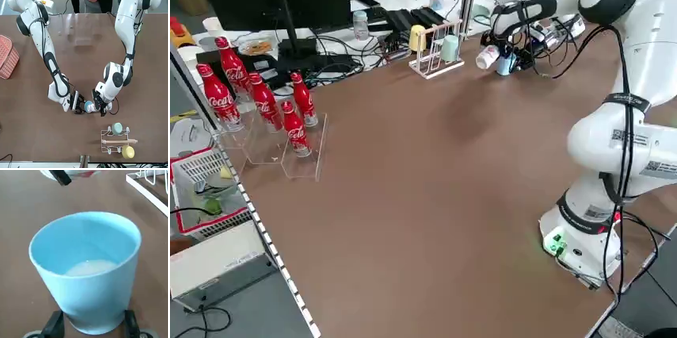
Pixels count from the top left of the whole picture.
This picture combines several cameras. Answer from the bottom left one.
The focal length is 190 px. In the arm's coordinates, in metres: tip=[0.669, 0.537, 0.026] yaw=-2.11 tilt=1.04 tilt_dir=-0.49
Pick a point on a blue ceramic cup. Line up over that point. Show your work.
Blue ceramic cup: pixel (86, 270)
Spot straight below the gripper: (97, 329)
Gap right in the image ≈ -0.006 m
Gap up in the image ≈ 0.032 m
Image right, in the arm's axes = (cos(yaw), sin(yaw)) = (cos(-2.11), sin(-2.11)) = (-0.513, -0.858)
Image up, in the arm's axes = (-sin(yaw), cos(yaw)) = (0.858, -0.513)
Move = gap right · image right + gap up · image up = -0.006 · (-0.513, -0.858) + 0.032 · (0.858, -0.513) = (0.031, -0.011) m
New position = tip + move = (0.669, 0.537) + (0.031, -0.011) = (0.700, 0.526) m
Length of the move = √(0.031² + (-0.011)²) = 0.033 m
Lined up before moving (within 0.02 m)? 0.033 ≥ 0.02, so no
